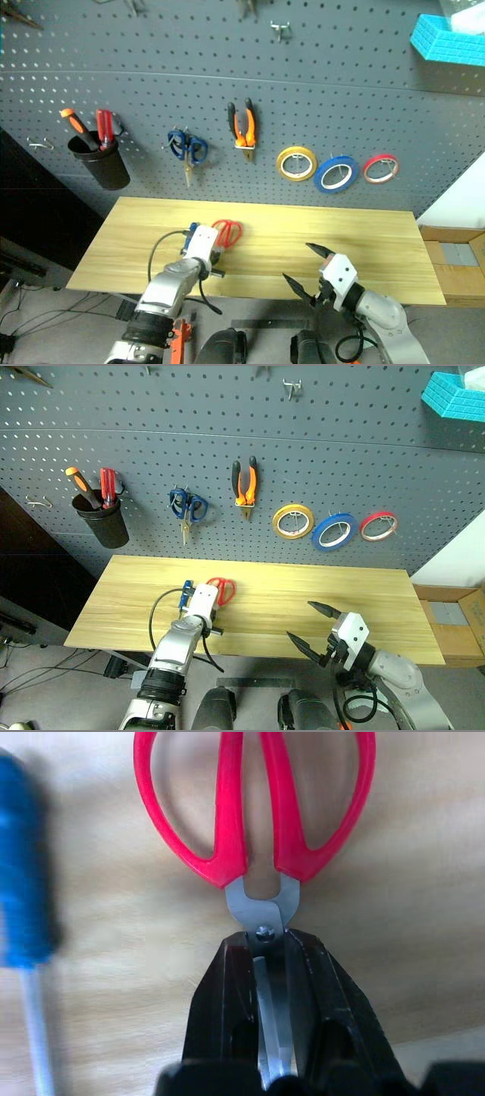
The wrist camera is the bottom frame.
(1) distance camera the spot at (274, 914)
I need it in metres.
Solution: 0.098 metres
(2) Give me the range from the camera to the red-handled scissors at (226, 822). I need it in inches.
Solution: 4.0 inches
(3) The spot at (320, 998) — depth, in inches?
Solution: 2.7 inches
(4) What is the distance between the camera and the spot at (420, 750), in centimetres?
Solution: 11.6 centimetres
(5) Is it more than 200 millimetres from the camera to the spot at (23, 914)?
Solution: no
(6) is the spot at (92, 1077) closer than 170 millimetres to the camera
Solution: yes
